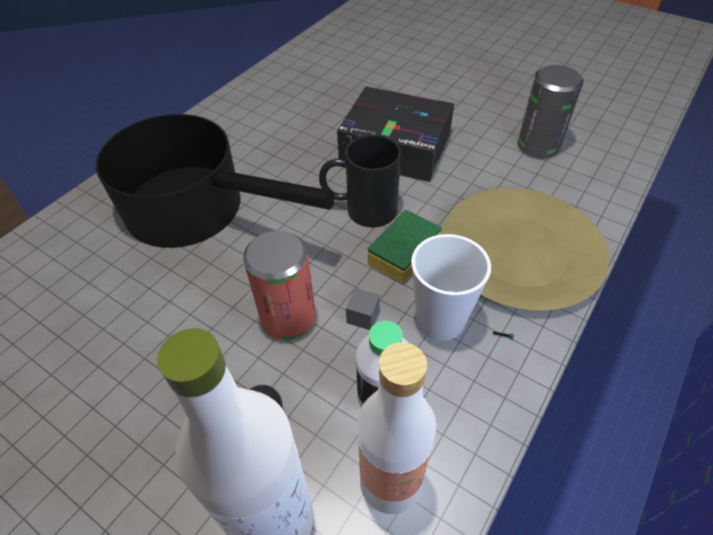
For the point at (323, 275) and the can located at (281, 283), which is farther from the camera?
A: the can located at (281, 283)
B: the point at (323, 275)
B
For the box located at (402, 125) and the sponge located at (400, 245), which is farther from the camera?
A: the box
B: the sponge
A
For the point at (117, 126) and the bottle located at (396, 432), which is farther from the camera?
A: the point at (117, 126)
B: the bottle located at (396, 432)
A
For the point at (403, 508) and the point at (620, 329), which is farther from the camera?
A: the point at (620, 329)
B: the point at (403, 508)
A
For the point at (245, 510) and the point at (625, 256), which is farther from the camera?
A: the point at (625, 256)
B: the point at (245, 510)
A
